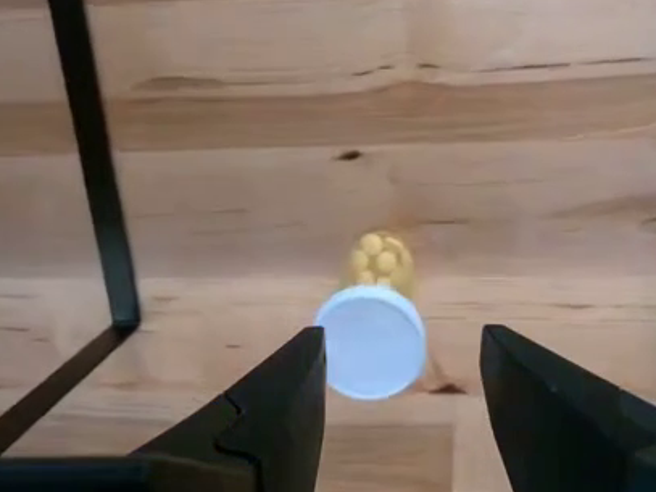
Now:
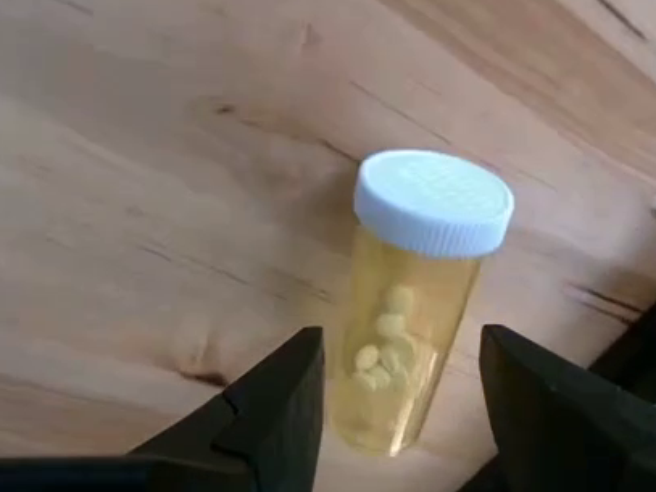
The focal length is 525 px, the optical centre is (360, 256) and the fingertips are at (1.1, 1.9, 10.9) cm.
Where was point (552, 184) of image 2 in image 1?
[580, 168]
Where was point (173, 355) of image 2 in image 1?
[419, 381]
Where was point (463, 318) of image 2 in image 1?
[578, 283]
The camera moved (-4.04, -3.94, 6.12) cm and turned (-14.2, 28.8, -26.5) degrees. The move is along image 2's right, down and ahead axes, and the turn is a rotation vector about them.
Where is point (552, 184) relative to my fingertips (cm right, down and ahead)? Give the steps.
Same point in image 1: (580, 168)
Lens distortion: small
Corrected for the turn = (580, 168) rotated by (14.2, -28.8, 26.5) degrees = (361, 90)
Shift in x = 361 - 552 = -191 px
Pixels from centre = 361 - 360 = 1 px
Depth = (focal length * move right - pixels from centre * move ahead) / shift = (525 * (-4.04) - 1 * 6.12) / (-191) = (-2121 - 6.12) / (-191) = -2127.12 / (-191) = 11.1 cm
Right of the camera = (x - centre x) * depth / focal length = (552 - 360) * 11.1 / 525 = 4.1 cm
Down from the camera = (y - centre y) * depth / focal length = (184 - 256) * 11.1 / 525 = -1.5 cm
From the fingertips = (right, down, depth) - fingertips = (4.1, -1.5, 11.1) - (1.1, 1.9, 10.9) = (3.0, -3.4, 0.2) cm
Would closing now pinch that exact spot? no
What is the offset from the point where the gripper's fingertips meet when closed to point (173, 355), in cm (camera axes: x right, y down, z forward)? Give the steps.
Same point in image 1: (419, 381)
Lens distortion: small
Corrected for the turn = (419, 381) rotated by (14.2, -28.8, 26.5) degrees = (117, 205)
Shift in y = 205 - 355 = -150 px
Pixels from centre = 205 - 256 = -51 px
Depth = (focal length * move down - pixels from centre * move ahead) / shift = (525 * (-3.94) - (-51) * 6.12) / (-150) = (-2068.5 - (-312.12)) / (-150) = -1756.38 / (-150) = 11.7 cm
Right of the camera = (x - centre x) * depth / focal length = (173 - 360) * 11.7 / 525 = -4.2 cm
Down from the camera = (y - centre y) * depth / focal length = (355 - 256) * 11.7 / 525 = 2.2 cm
From the fingertips = (right, down, depth) - fingertips = (-4.2, 2.2, 11.7) - (1.1, 1.9, 10.9) = (-5.3, 0.3, 0.8) cm
Would closing now pinch that exact spot? no
